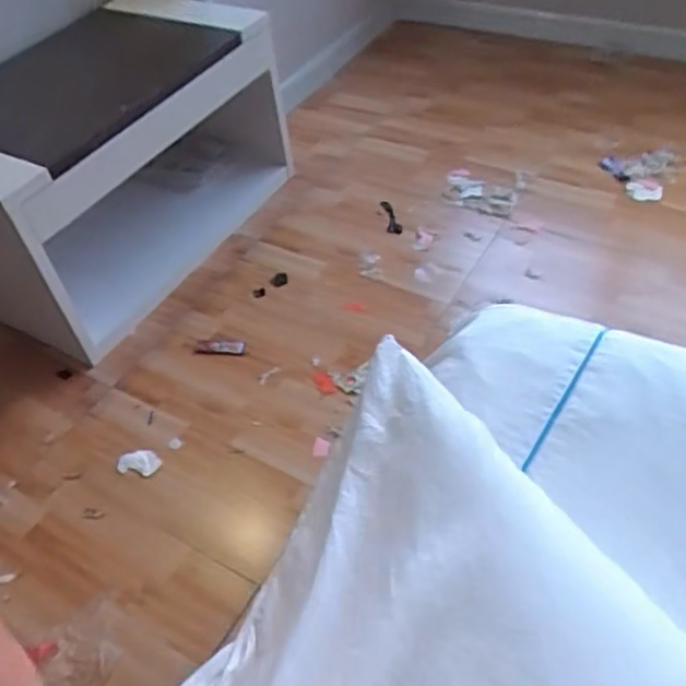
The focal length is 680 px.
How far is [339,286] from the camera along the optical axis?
5.672 ft

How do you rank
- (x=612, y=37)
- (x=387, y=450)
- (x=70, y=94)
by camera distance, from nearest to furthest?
(x=387, y=450) → (x=70, y=94) → (x=612, y=37)

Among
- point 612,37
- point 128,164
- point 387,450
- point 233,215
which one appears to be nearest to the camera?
point 387,450

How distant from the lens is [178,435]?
1485mm

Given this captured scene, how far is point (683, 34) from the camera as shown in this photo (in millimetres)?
1540

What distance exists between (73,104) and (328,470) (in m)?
1.298

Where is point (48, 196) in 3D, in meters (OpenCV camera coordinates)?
(-0.594, -0.296, 1.370)

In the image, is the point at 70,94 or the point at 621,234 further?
the point at 621,234

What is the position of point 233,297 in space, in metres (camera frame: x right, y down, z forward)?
(-0.281, -0.116, 1.737)

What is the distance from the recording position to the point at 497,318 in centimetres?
93.6

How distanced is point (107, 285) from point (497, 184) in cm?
107.3

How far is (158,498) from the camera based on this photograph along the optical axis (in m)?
1.387

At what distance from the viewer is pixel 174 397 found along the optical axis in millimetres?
1558

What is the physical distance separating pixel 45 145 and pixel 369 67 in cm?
121.7

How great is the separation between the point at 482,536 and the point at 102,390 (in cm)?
128.2

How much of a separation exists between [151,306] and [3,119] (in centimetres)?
53.7

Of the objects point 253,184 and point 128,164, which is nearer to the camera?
point 128,164

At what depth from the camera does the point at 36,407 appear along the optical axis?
1.550 meters

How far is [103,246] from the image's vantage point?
1656 mm

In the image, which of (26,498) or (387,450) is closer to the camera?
(387,450)

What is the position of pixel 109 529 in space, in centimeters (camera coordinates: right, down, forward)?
(-46.9, 37.4, 136.4)

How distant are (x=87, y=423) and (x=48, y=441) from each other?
8.9cm

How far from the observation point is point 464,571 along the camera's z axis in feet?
1.469
